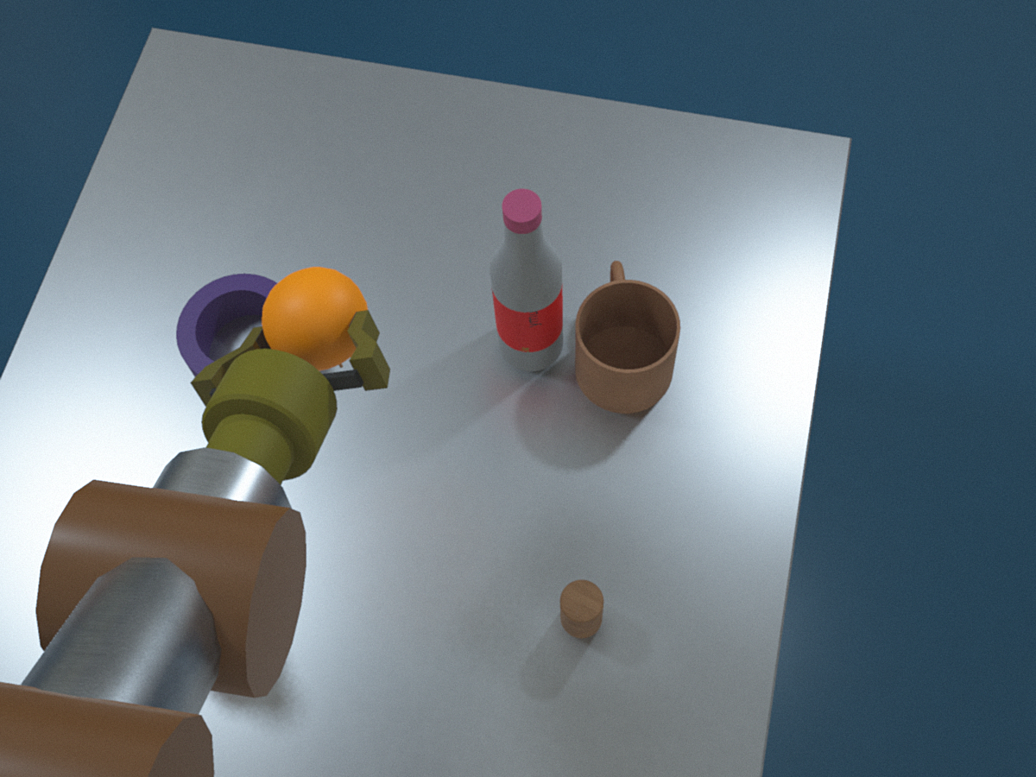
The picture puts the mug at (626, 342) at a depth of 1150 mm.
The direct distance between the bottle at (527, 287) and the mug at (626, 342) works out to 171 mm.
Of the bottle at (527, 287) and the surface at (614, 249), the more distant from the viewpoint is the surface at (614, 249).
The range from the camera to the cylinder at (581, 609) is 996 mm.
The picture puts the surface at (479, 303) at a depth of 1177 mm.
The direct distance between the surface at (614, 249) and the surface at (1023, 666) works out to 1008 mm.
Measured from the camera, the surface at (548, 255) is 1005 mm away.
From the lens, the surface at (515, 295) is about 1019 mm away.
